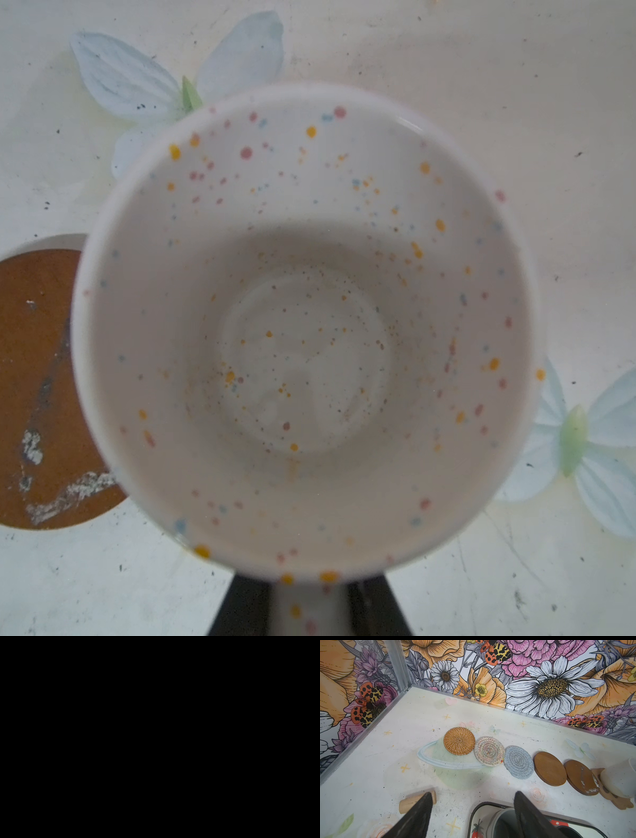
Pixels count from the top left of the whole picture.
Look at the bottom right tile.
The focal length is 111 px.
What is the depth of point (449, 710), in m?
0.463
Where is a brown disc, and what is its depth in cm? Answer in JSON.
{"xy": [549, 768], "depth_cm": 36.8}
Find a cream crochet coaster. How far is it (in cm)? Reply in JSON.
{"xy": [489, 751], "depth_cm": 37.2}
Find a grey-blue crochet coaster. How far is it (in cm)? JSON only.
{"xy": [519, 762], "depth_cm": 36.6}
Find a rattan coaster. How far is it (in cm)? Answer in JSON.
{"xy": [459, 740], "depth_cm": 37.7}
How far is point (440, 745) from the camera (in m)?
0.362
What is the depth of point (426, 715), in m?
0.423
